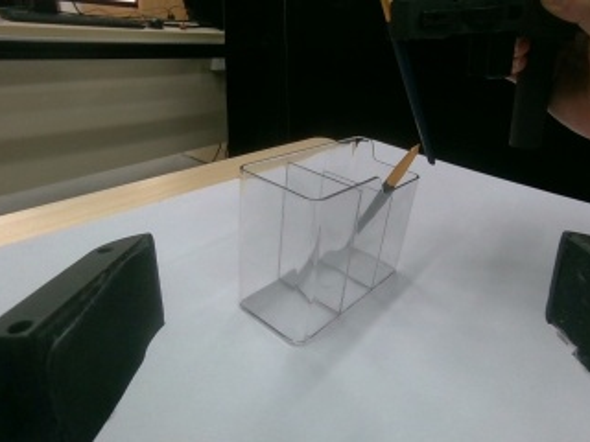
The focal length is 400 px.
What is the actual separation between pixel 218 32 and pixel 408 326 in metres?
1.799

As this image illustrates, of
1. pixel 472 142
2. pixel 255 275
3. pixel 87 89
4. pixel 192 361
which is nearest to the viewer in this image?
pixel 192 361

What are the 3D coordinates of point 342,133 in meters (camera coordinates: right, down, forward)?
(0.173, -0.321, 1.460)

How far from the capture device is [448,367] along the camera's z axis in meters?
0.244

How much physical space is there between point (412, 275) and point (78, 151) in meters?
1.498

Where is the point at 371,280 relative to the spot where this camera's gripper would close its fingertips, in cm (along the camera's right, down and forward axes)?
(4.3, 3.7, 18.5)

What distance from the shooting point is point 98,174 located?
158.7cm

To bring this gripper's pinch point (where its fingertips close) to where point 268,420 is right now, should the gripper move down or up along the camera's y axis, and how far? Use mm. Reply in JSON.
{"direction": "down", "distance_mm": 95}

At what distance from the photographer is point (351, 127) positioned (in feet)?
4.672

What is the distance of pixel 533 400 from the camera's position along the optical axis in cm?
22.4

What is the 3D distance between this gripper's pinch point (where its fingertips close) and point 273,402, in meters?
0.139

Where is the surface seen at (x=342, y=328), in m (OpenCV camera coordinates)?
(0.032, 0.073, 0.269)

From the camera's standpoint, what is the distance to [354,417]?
0.687ft

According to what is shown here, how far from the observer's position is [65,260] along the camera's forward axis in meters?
0.312

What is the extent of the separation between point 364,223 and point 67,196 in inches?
60.99

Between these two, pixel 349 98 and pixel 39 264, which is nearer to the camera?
pixel 39 264

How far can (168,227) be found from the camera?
1.212 feet

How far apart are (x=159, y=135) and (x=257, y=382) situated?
1683 mm

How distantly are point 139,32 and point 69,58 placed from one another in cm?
55.9

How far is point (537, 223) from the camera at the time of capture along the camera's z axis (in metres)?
0.436

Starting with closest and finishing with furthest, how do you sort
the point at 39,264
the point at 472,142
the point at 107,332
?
the point at 107,332, the point at 39,264, the point at 472,142

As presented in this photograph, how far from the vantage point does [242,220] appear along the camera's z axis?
0.245 meters

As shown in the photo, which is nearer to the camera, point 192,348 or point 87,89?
point 192,348

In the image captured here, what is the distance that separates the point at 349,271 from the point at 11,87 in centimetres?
142.3

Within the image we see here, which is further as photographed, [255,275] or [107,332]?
[255,275]

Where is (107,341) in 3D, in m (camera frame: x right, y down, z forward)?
(-0.032, 0.021, 0.069)

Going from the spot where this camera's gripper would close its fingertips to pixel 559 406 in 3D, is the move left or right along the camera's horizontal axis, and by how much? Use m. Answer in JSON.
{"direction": "right", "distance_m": 0.138}
